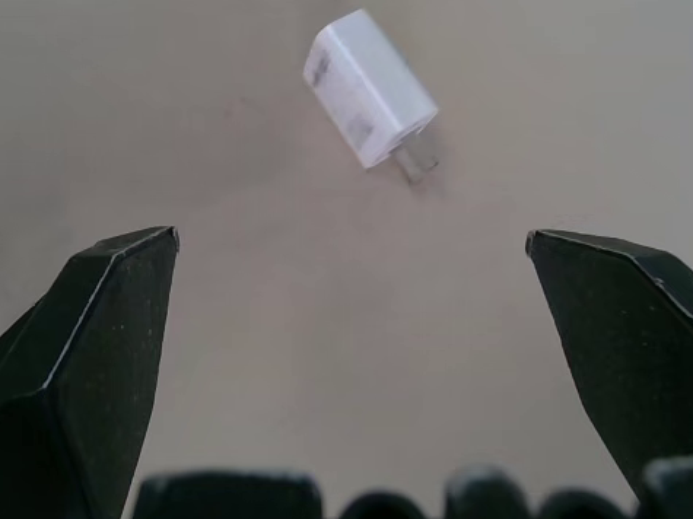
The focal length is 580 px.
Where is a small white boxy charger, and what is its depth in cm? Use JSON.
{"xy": [359, 76], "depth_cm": 20.0}
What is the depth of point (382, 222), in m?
0.214
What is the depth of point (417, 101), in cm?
20.0
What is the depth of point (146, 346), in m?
0.087
